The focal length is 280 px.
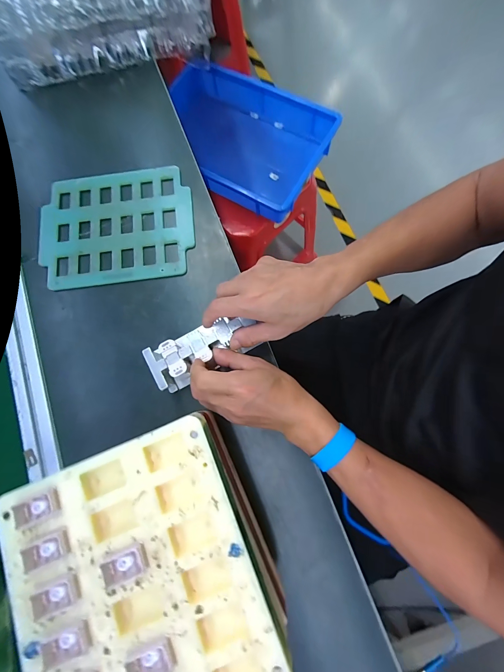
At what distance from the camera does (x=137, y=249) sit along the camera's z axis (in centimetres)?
40.4

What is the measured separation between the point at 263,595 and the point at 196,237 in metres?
0.401

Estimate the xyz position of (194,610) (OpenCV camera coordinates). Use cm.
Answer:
(-4.2, 19.9, 20.2)

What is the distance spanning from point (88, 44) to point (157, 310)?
46.1 cm

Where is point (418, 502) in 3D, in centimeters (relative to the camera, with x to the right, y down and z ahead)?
(15.6, 15.6, 26.1)

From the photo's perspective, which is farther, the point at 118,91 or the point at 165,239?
the point at 118,91

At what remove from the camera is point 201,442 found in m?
0.229

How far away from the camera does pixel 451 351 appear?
0.281 metres

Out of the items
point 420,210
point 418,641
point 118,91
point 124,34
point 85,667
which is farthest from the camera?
point 418,641

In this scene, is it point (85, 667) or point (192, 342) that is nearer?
point (85, 667)

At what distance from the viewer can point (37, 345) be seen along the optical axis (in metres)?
0.381

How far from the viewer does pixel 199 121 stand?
738 millimetres

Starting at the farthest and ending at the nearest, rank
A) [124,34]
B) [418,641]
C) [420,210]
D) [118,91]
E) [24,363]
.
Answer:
[418,641] → [118,91] → [124,34] → [24,363] → [420,210]

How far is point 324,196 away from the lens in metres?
1.211

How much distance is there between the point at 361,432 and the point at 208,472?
0.253 m

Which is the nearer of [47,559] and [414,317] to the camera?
[47,559]

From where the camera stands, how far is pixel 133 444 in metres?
0.232

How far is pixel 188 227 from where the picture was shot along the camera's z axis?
40.6cm

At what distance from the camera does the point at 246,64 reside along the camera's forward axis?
4.593ft

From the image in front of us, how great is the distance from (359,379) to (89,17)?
68.5 centimetres

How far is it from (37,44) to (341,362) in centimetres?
68.8

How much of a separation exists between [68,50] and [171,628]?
760mm

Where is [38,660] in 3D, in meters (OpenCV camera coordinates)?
(-0.153, 0.232, 0.199)
